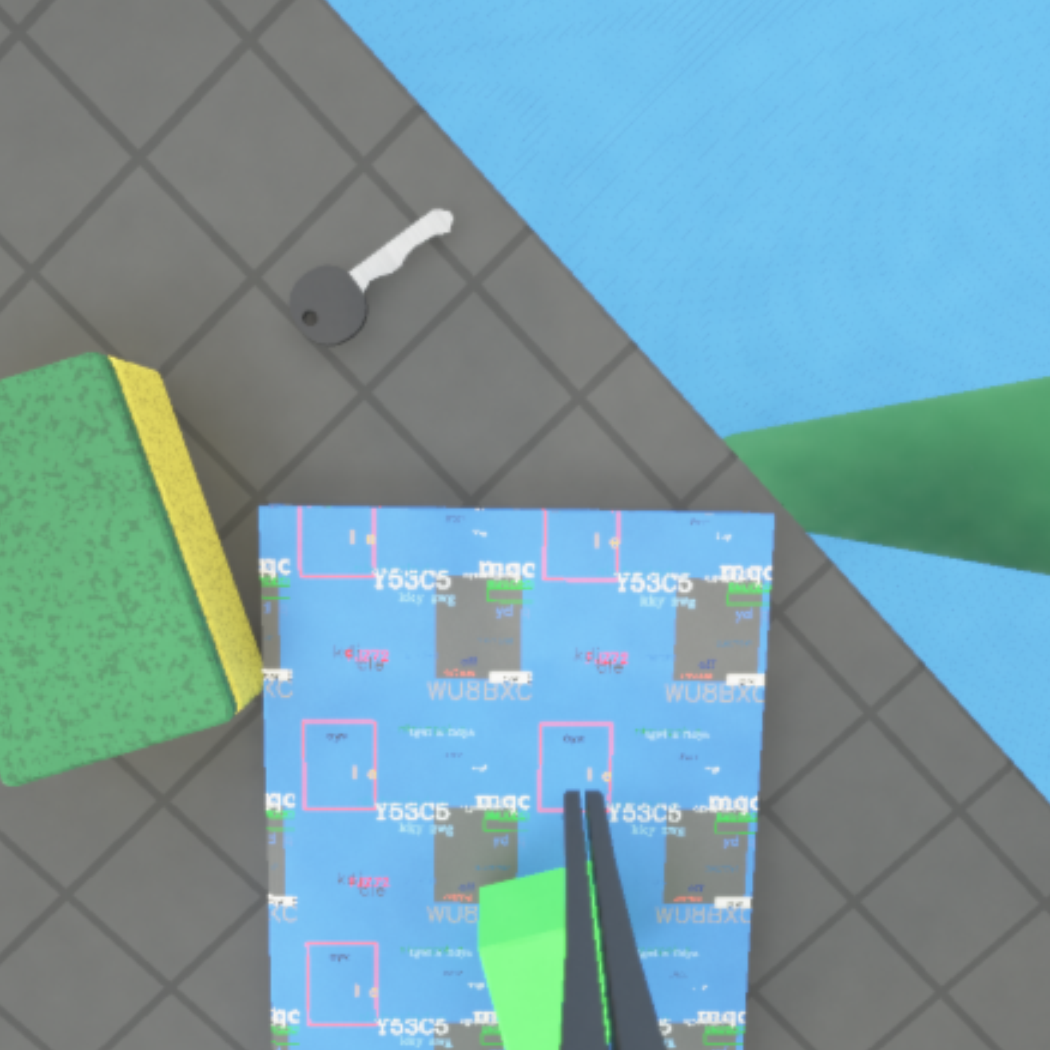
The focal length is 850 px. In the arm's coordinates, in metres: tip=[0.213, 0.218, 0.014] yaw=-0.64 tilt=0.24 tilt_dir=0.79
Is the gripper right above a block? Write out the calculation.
Block: pixel (528, 960)
Where the gripper would land: (549, 680)
Offset right in the picture ≈ -0.006 m
Offset up in the picture ≈ -0.058 m
Picture right, in the arm's axes = (cos(yaw), sin(yaw)) = (cos(-0.64), sin(-0.64)) = (0.802, -0.597)
Picture up, in the arm's axes = (-sin(yaw), cos(yaw)) = (0.597, 0.802)
Move = offset right · picture right + offset up · picture up = -0.006 · (0.802, -0.597) + (-0.058) · (0.597, 0.802) = (-0.039, -0.043) m
Target = tip + move = (0.213, 0.218) + (-0.039, -0.043) = (0.174, 0.175) m
Distance to move = √((-0.039)² + (-0.043)²) = 0.058 m
Lined up (within 0.02 m)? 0.058 ≥ 0.02, so no
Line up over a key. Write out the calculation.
Key: pixel (348, 291)
Where the gripper would land: (549, 680)
Offset right in the picture ≈ -0.051 m
Offset up in the picture ≈ 0.100 m
Picture right, in the arm's axes = (cos(yaw), sin(yaw)) = (cos(-0.64), sin(-0.64)) = (0.802, -0.597)
Picture up, in the arm's axes = (-sin(yaw), cos(yaw)) = (0.597, 0.802)
Move = offset right · picture right + offset up · picture up = -0.051 · (0.802, -0.597) + 0.100 · (0.597, 0.802) = (0.019, 0.111) m
Target = tip + move = (0.213, 0.218) + (0.019, 0.111) = (0.232, 0.329) m
Distance to move = √(0.019² + 0.111²) = 0.113 m
Lined up already (within 0.02 m)? 0.113 ≥ 0.02, so no
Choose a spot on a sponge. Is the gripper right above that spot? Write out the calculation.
Sponge: pixel (68, 562)
Where the gripper would land: (549, 680)
Offset right in the picture ≈ -0.111 m
Offset up in the picture ≈ 0.034 m
Picture right, in the arm's axes = (cos(yaw), sin(yaw)) = (cos(-0.64), sin(-0.64)) = (0.802, -0.597)
Picture up, in the arm's axes = (-sin(yaw), cos(yaw)) = (0.597, 0.802)
Move = offset right · picture right + offset up · picture up = -0.111 · (0.802, -0.597) + 0.034 · (0.597, 0.802) = (-0.069, 0.094) m
Target = tip + move = (0.213, 0.218) + (-0.069, 0.094) = (0.144, 0.312) m
Distance to move = √((-0.069)² + 0.094²) = 0.117 m
Lined up (within 0.02 m)? 0.117 ≥ 0.02, so no
